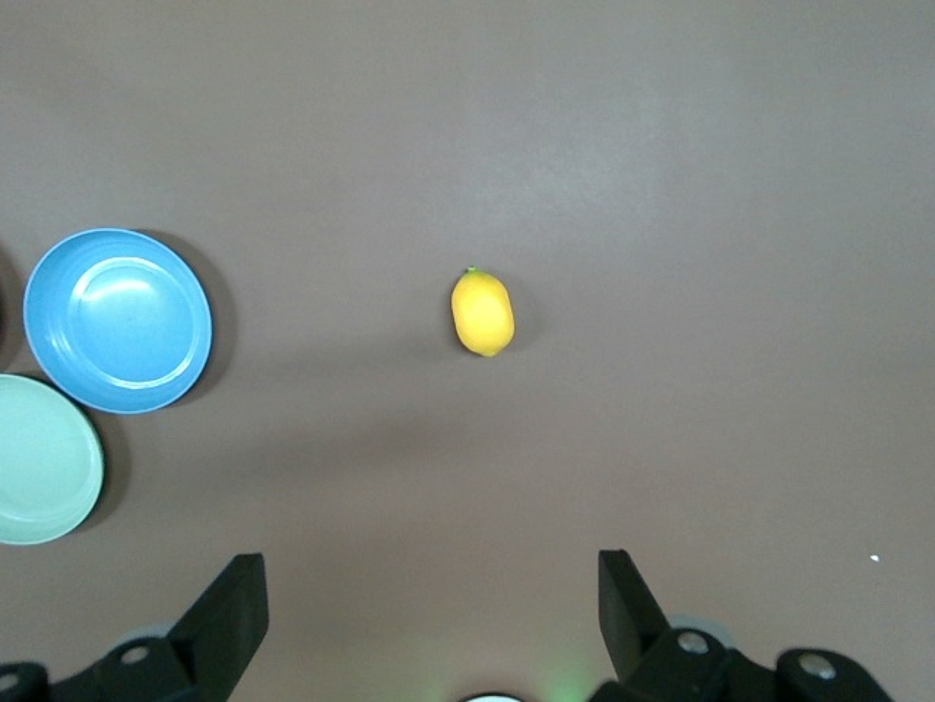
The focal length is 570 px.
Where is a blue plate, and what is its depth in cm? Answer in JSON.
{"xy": [114, 307], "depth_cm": 61.5}
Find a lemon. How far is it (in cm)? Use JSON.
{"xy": [482, 310], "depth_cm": 55.5}
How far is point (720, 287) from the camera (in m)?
0.606
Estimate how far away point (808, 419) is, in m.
0.630
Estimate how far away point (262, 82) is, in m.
0.578
